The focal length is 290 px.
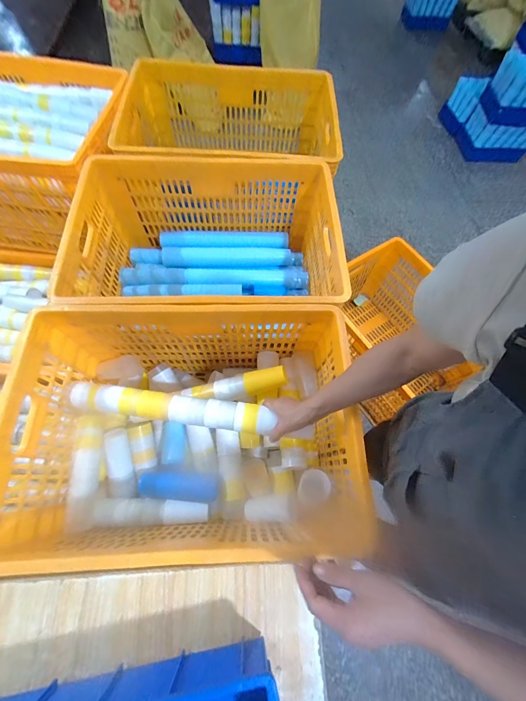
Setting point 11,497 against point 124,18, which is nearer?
point 11,497

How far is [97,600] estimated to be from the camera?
0.422 m

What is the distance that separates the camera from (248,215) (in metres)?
0.962

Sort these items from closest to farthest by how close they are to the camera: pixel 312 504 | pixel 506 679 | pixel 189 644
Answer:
pixel 506 679
pixel 189 644
pixel 312 504

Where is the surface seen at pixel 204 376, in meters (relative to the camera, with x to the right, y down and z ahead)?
(-0.189, 0.086, 0.947)

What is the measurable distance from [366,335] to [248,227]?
0.805 metres

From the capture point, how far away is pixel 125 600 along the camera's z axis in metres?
0.423

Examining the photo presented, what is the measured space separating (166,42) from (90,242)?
1.836 meters

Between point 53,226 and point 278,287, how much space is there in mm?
833

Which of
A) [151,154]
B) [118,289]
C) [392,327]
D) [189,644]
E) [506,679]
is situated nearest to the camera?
[506,679]

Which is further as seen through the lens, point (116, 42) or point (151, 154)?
point (116, 42)

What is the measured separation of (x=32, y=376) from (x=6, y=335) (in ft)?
1.841

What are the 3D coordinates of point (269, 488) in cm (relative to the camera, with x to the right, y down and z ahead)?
(1.7, 34.3, 72.7)

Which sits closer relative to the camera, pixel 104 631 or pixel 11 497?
pixel 104 631

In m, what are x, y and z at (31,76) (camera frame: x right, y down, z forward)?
(-0.829, -0.980, 1.046)

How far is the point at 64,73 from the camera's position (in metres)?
1.018

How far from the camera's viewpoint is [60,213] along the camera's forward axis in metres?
0.958

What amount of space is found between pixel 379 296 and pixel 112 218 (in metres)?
1.219

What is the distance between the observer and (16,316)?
103.1 centimetres

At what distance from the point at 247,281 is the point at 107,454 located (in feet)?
2.026

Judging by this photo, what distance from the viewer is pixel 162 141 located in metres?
1.168

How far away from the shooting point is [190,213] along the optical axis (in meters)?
0.953

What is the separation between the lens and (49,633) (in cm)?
40.7
